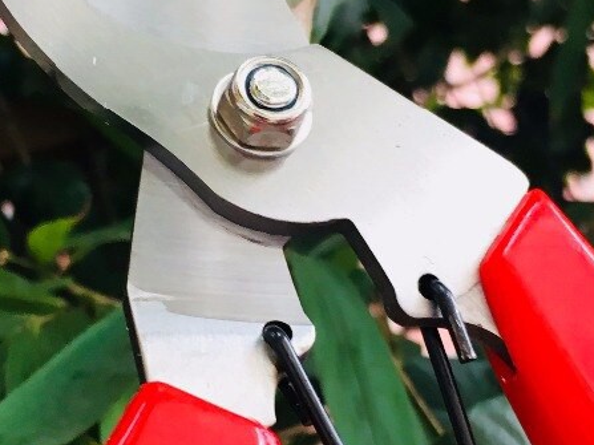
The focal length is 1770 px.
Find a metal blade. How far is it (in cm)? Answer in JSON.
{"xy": [196, 9], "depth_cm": 22.9}
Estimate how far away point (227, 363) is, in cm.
21.6
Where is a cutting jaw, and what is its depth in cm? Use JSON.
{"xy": [178, 84], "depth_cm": 22.6}
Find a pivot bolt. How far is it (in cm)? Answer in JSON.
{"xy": [263, 108], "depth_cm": 22.0}
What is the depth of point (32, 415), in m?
0.26
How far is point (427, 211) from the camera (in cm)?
22.6
